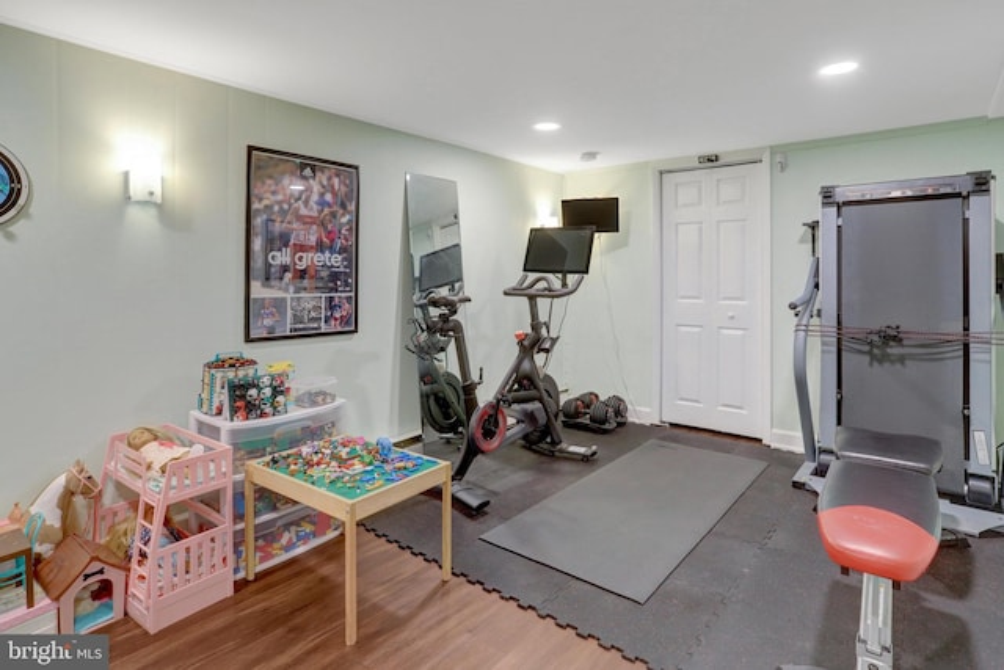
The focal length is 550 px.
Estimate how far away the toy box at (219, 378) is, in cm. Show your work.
Endpoints: (242, 353), (197, 407)
Real size ≈ 34.6 cm
Size in the image = √((242 − 197)² + (407 − 353)²) = 70 px
Depth = focal length × real size ÷ size in the image = 550 × 34.6 ÷ 70 = 271.9 cm
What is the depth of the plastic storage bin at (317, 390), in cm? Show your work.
Endpoints: (291, 393), (336, 391)
Real size ≈ 24.9 cm
Size in the image = √((336 − 291)² + (393 − 391)²) = 45 px
Depth = focal length × real size ÷ size in the image = 550 × 24.9 ÷ 45 = 304.3 cm
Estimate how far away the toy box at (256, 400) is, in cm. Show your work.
Endpoints: (224, 400), (288, 393)
Real size ≈ 31.0 cm
Size in the image = √((288 − 224)² + (400 − 393)²) = 64 px
Depth = focal length × real size ÷ size in the image = 550 × 31.0 ÷ 64 = 266.4 cm
